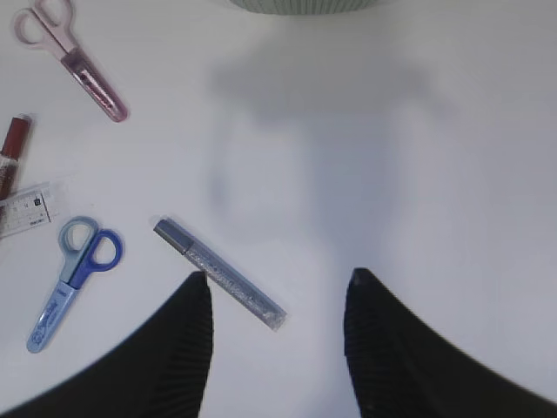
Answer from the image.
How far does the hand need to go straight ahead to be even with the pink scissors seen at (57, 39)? About 28.1 cm.
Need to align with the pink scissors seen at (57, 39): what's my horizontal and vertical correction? Left 17.5 cm, then up 4.1 cm.
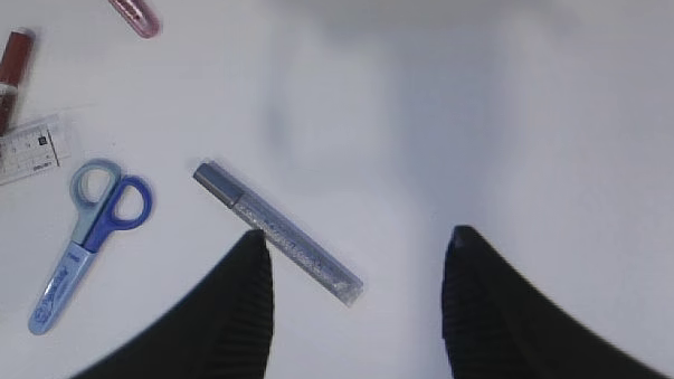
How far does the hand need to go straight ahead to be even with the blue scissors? About 20.6 cm.
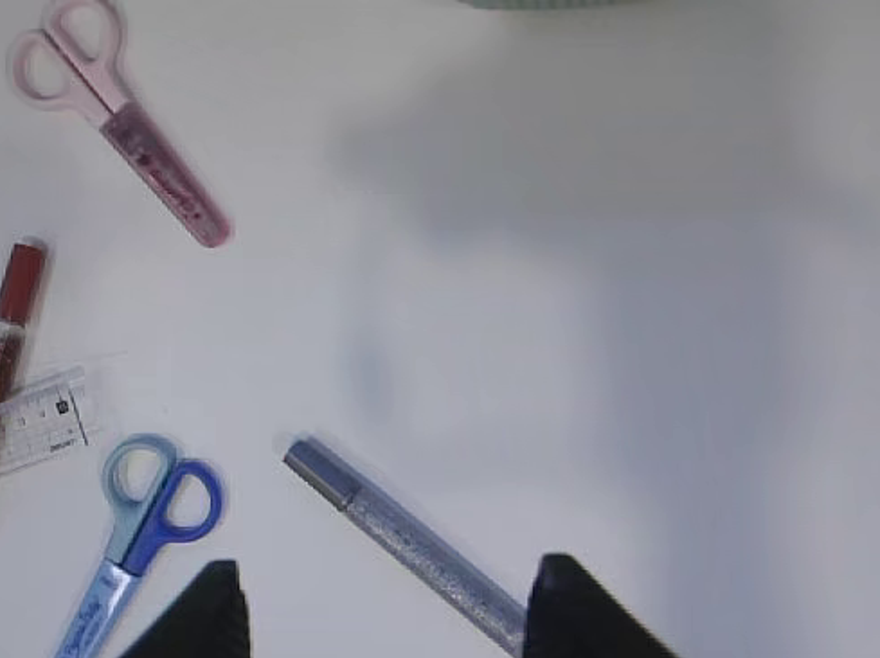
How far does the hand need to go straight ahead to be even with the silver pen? About 19.6 cm.
